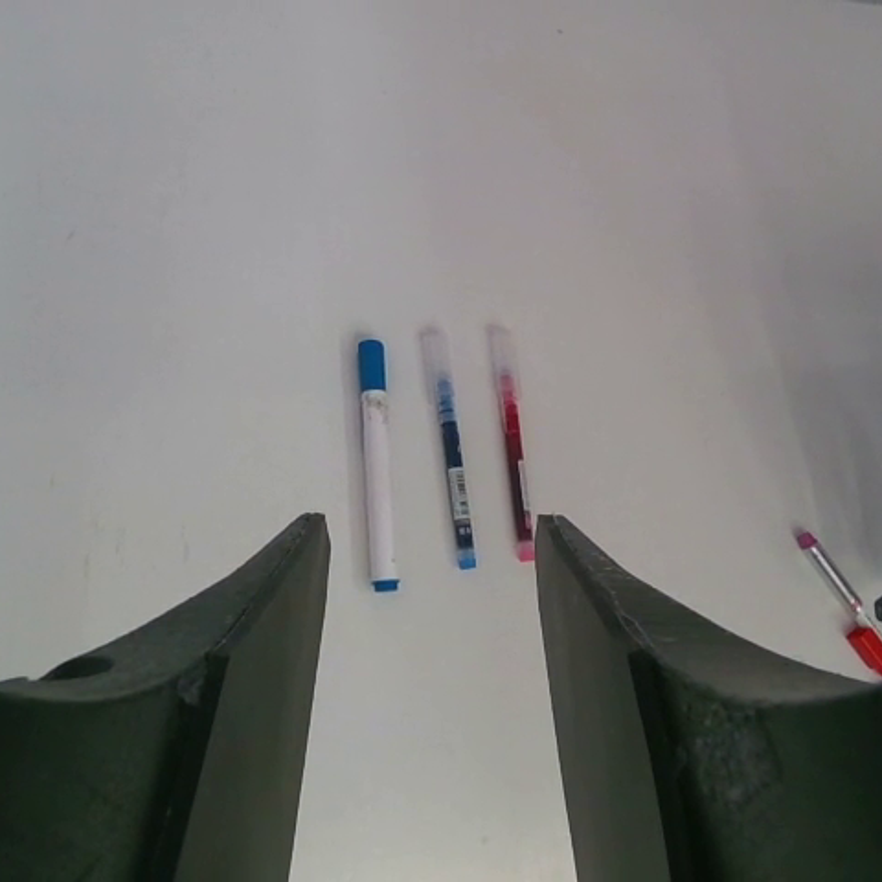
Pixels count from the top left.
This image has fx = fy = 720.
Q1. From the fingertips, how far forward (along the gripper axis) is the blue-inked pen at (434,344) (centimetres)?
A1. 24.6 cm

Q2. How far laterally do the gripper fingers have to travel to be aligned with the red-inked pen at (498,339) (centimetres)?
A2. 4.2 cm to the right

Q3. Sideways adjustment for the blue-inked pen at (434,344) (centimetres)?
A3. 0.2 cm to the right

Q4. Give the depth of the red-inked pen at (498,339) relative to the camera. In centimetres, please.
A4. 45.1 cm

